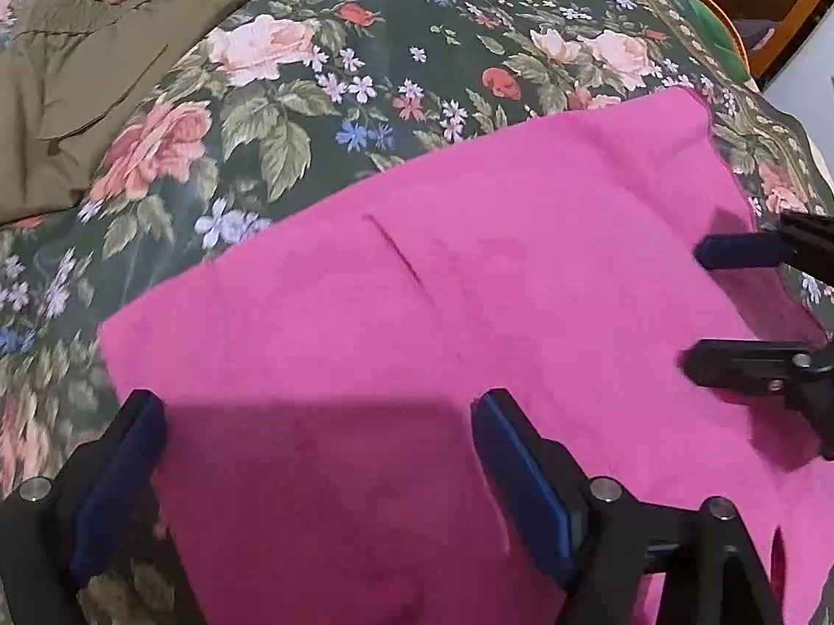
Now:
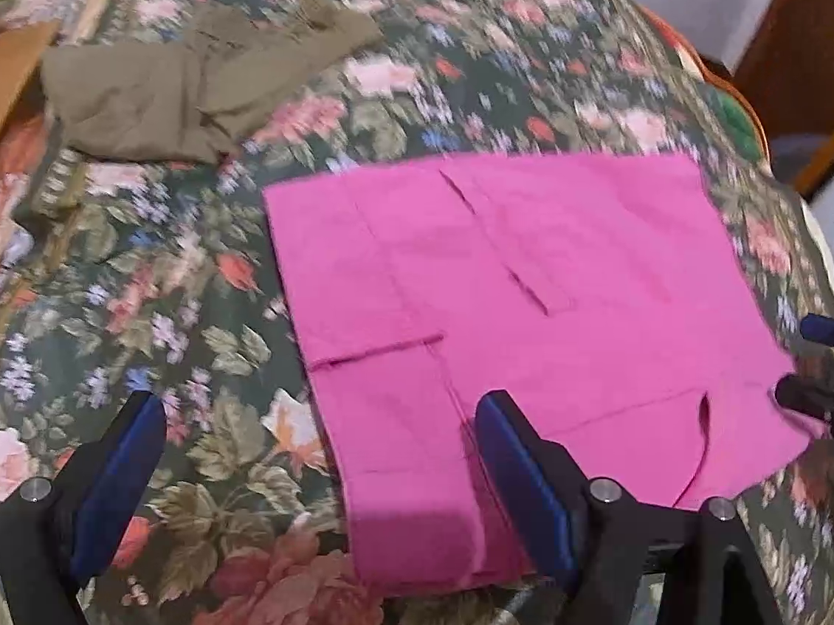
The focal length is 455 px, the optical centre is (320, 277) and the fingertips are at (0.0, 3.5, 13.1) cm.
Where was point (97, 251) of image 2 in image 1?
out of view
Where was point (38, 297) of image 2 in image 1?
out of view
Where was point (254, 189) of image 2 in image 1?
[93, 309]
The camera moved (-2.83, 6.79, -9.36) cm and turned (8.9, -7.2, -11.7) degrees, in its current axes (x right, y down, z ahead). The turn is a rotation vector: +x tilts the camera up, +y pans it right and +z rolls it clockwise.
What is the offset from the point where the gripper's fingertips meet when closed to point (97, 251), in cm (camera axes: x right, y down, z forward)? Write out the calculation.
In image 1: out of view, so can't triangulate
Depth ≈ 32.2 cm
Right of the camera ≈ -17.2 cm
Down from the camera ≈ -2.0 cm
From the fingertips = (right, down, depth) − fingertips = (-17.2, -2.0, 32.2) − (0.0, 3.5, 13.1) = (-17.2, -5.5, 19.1) cm
Is that point where the fingertips would close? no
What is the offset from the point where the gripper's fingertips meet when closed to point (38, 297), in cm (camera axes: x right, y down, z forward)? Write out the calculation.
In image 1: out of view, so can't triangulate
Depth ≈ 27.3 cm
Right of the camera ≈ -19.6 cm
Down from the camera ≈ 1.4 cm
From the fingertips = (right, down, depth) − fingertips = (-19.6, 1.4, 27.3) − (0.0, 3.5, 13.1) = (-19.6, -2.1, 14.2) cm
Is that point where the fingertips would close? no
